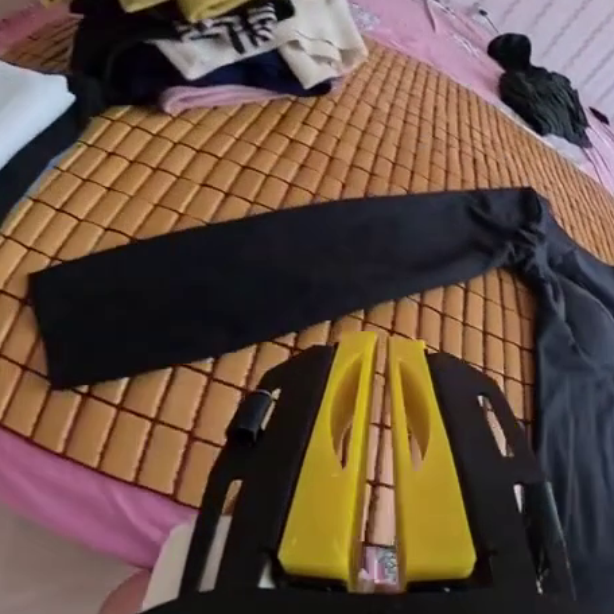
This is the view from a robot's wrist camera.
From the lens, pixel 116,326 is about 230 mm away.
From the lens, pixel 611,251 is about 528 mm away.
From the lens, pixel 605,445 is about 283 mm away.
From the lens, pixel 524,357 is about 310 mm away.
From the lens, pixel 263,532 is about 64 mm away.
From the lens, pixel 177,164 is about 315 mm away.
